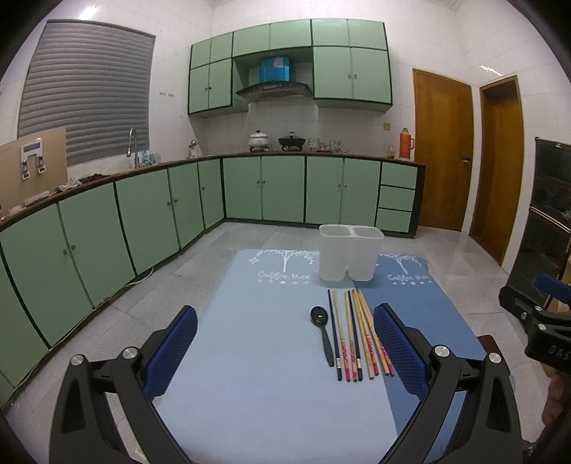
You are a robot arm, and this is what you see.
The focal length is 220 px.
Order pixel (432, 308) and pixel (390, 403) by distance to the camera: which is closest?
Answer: pixel (390, 403)
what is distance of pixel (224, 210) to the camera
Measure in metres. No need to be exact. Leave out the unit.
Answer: 2.4
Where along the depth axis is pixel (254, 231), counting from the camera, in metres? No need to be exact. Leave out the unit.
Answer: 2.2
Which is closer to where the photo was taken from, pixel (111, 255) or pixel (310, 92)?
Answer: pixel (111, 255)
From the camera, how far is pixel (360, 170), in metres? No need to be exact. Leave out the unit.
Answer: 1.9
